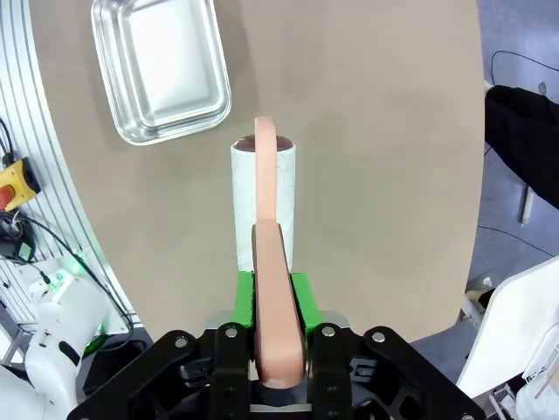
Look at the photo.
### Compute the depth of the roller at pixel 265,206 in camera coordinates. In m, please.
The estimated depth of the roller at pixel 265,206 from the camera is 0.188m.

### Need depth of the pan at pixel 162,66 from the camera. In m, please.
The pan at pixel 162,66 appears at a camera distance of 0.324m.

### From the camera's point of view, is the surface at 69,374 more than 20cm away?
Yes

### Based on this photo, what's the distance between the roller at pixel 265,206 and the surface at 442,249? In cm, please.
The distance of the roller at pixel 265,206 from the surface at 442,249 is about 42.4cm.

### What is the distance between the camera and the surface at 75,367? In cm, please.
Along the camera's viewing axis, the surface at 75,367 is 47.2cm out.

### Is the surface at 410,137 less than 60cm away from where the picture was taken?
Yes

